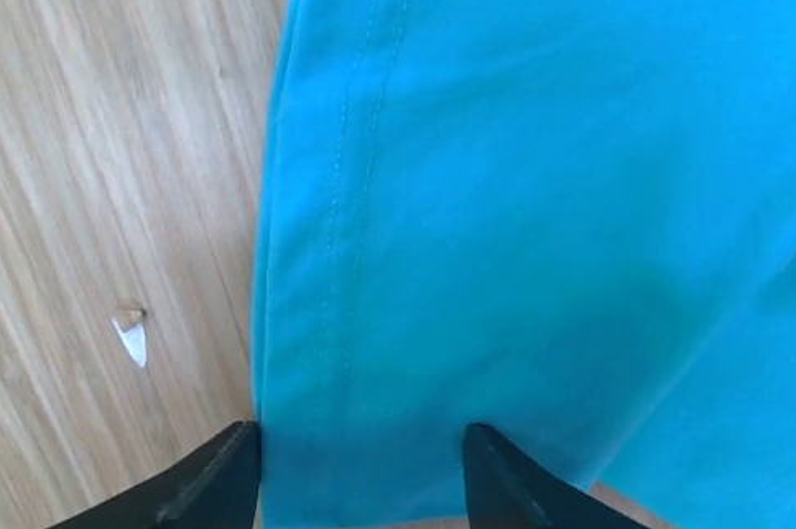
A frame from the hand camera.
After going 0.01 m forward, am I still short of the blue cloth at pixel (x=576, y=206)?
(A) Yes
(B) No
A
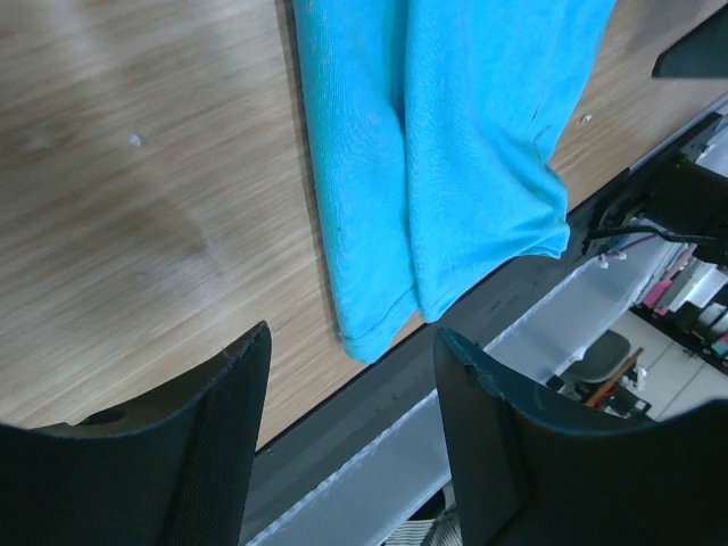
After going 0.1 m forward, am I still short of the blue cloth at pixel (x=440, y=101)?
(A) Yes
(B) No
B
